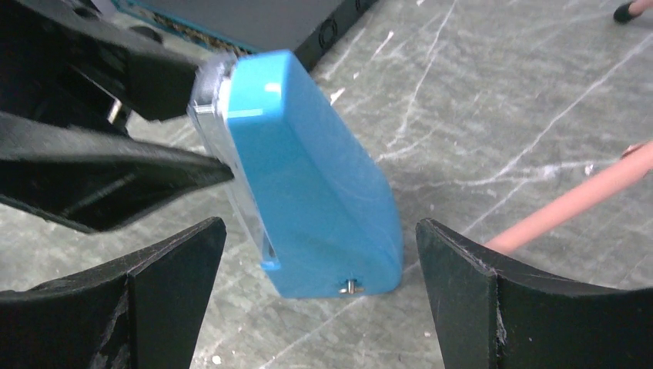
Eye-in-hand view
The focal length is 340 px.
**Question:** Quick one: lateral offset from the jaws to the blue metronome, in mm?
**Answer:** 6 millimeters left to line up with the blue metronome.

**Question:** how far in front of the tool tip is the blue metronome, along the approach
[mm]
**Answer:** It's 21 millimeters.

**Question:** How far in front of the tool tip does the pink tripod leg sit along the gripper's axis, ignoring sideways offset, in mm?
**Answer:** Approx. 29 millimeters.

